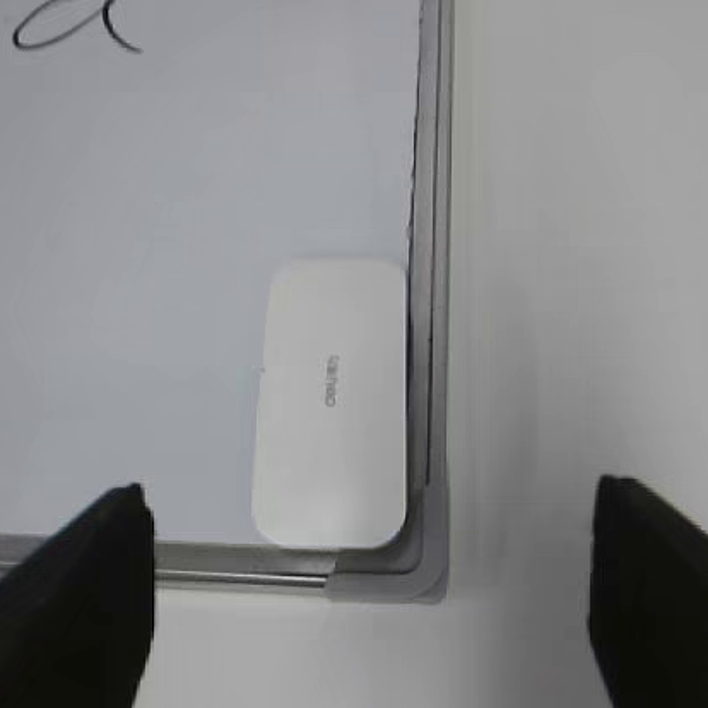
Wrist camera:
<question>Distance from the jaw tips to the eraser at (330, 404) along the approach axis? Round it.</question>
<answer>Close to 8 in.</answer>
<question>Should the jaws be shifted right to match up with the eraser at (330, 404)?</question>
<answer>No.</answer>
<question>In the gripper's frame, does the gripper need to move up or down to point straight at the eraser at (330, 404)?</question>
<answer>It's down.</answer>
